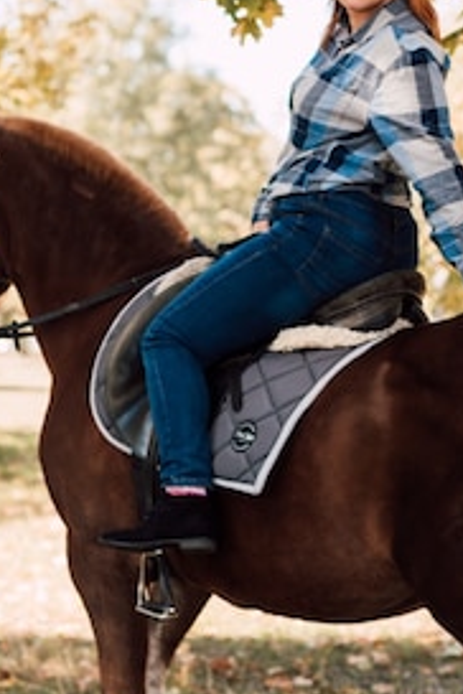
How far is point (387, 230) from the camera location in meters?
5.17

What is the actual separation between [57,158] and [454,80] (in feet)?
62.6

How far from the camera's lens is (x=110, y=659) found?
5.77 meters

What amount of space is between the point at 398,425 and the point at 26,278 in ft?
5.94

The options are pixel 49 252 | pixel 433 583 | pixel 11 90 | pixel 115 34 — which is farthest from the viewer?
pixel 115 34

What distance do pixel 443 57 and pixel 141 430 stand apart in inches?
59.6

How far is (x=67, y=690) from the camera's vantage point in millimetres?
9235

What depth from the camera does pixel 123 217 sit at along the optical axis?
5.92m

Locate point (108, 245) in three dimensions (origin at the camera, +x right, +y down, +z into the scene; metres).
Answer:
(-0.43, -0.36, 5.90)

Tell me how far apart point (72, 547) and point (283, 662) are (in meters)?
4.57

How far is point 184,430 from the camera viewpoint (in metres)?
5.07

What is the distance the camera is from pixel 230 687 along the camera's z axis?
9.42 metres

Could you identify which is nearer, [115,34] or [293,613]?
[293,613]

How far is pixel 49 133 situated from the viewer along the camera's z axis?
234 inches

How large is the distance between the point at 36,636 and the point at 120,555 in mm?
5439

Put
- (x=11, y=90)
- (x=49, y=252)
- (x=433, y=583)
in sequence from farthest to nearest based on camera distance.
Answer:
(x=11, y=90) → (x=49, y=252) → (x=433, y=583)

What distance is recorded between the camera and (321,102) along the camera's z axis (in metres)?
5.14

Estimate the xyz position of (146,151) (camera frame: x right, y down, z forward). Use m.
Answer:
(-3.53, -8.11, 69.40)

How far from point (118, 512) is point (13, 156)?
1336 millimetres

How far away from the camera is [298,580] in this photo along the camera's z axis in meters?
5.06

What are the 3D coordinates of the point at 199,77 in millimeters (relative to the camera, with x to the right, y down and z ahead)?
(-1339, -11336, 70280)

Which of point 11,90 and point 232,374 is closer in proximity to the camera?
point 232,374

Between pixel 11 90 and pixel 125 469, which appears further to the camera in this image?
pixel 11 90
